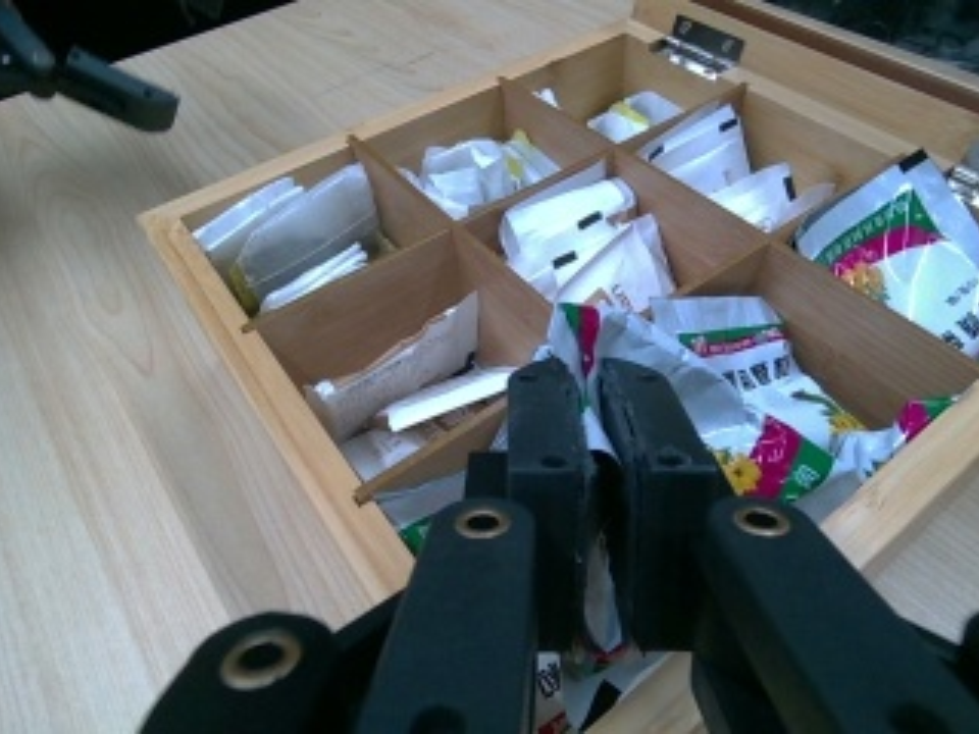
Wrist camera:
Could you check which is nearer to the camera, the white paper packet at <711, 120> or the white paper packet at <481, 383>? white paper packet at <481, 383>
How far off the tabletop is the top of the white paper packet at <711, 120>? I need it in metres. 0.072
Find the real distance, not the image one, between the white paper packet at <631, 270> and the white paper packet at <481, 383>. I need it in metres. 0.067
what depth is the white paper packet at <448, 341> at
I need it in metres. 0.221
